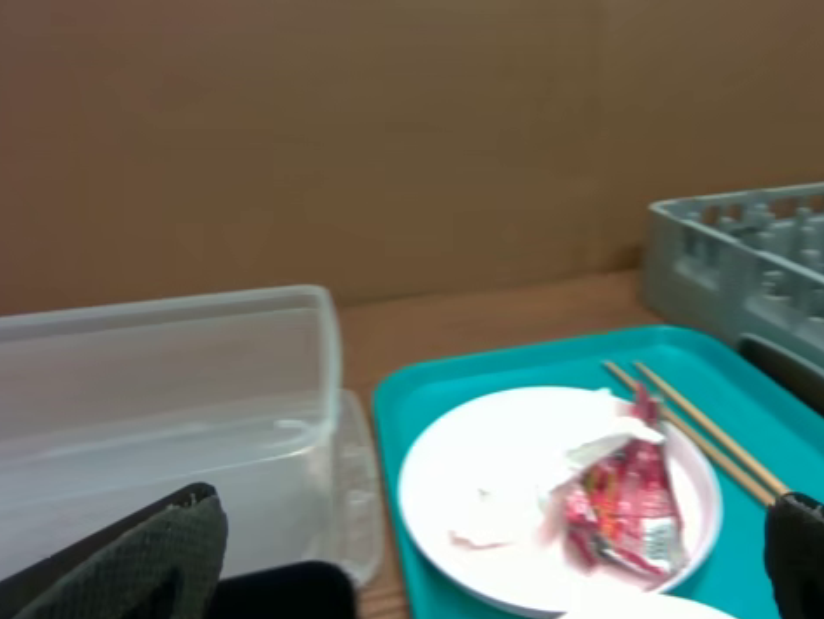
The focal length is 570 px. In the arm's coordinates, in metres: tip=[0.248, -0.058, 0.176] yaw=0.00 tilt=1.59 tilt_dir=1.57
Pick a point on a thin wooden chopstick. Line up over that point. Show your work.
Thin wooden chopstick: at (737, 473)
Going straight down, the gripper lands: below the picture
Offset right in the picture ≈ 0.155 m
Offset up in the picture ≈ 0.213 m
Picture right, in the arm's axes = (cos(yaw), sin(yaw)) = (cos(0.00), sin(0.00)) = (1.000, 0.000)
Picture up, in the arm's axes = (-sin(yaw), cos(yaw)) = (0.000, 1.000)
Move = offset right * picture right + offset up * picture up = 0.155 * (1.000, 0.000) + 0.213 * (0.000, 1.000) = (0.155, 0.213) m
Goal = tip + move = (0.248, -0.058) + (0.155, 0.213) = (0.403, 0.155) m
Length of the move = sqrt(0.155^2 + 0.213^2) = 0.263 m
Lined up to begin with (within 0.02 m)? 0.263 >= 0.02, so no
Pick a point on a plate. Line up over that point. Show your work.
Plate: at (506, 428)
Going straight down, the gripper lands: below the picture
Offset right in the picture ≈ 0.007 m
Offset up in the picture ≈ 0.256 m
Picture right, in the arm's axes = (cos(yaw), sin(yaw)) = (cos(0.00), sin(0.00)) = (1.000, 0.000)
Picture up, in the arm's axes = (-sin(yaw), cos(yaw)) = (0.000, 1.000)
Move = offset right * picture right + offset up * picture up = 0.007 * (1.000, 0.000) + 0.256 * (0.000, 1.000) = (0.007, 0.256) m
Goal = tip + move = (0.248, -0.058) + (0.007, 0.256) = (0.255, 0.198) m
Length of the move = sqrt(0.007^2 + 0.256^2) = 0.256 m
Lined up to begin with (within 0.02 m)? 0.256 >= 0.02, so no
